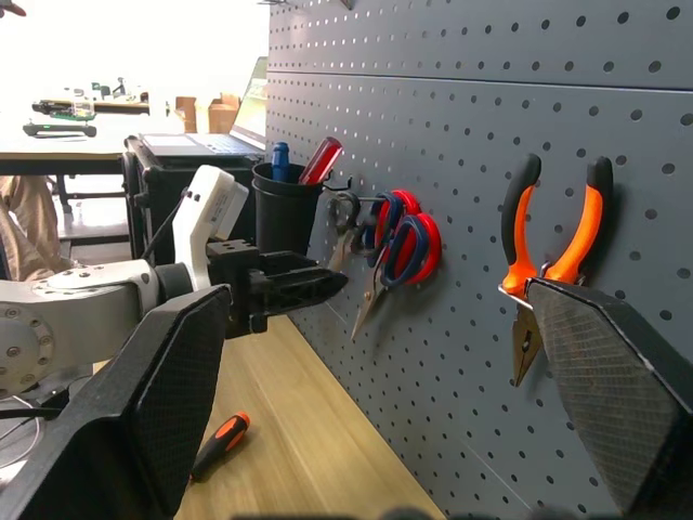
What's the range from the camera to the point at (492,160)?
30.2 centimetres
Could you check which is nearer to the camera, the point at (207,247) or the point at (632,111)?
the point at (632,111)
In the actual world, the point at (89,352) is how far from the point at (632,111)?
33.4 centimetres
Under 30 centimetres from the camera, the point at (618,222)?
yep
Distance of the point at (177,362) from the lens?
7.3 centimetres
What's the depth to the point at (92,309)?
24.7 centimetres
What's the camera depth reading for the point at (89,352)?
25.2 centimetres
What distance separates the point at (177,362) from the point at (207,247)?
22.1 centimetres
